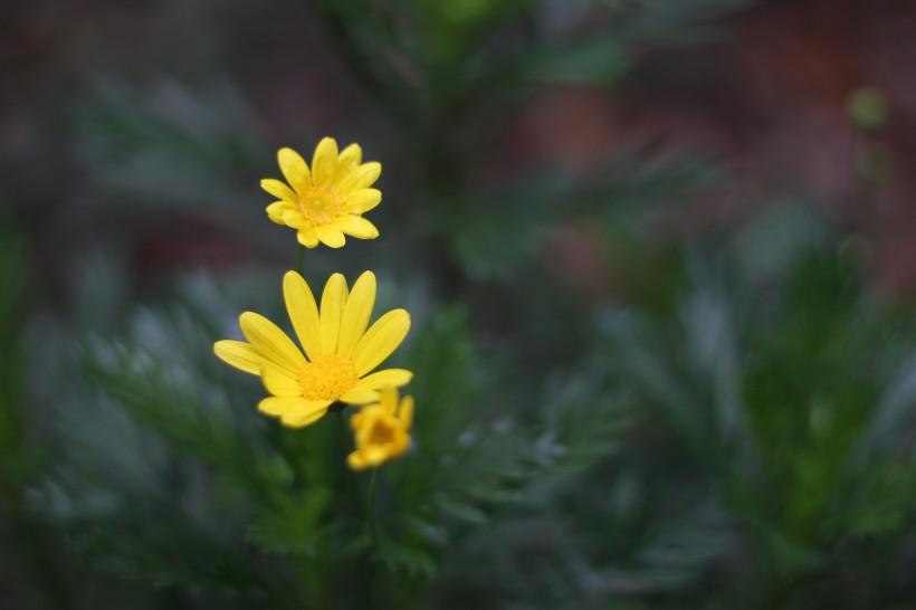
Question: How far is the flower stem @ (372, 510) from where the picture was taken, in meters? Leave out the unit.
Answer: 0.311

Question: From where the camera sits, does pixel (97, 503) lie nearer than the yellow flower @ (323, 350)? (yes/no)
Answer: No

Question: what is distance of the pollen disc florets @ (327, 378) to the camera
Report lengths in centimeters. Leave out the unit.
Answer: 29.7

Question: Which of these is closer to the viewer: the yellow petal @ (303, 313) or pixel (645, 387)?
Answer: yellow petal @ (303, 313)

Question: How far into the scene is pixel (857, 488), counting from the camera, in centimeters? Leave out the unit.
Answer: 37.4

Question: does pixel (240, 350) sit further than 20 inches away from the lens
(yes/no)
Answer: No

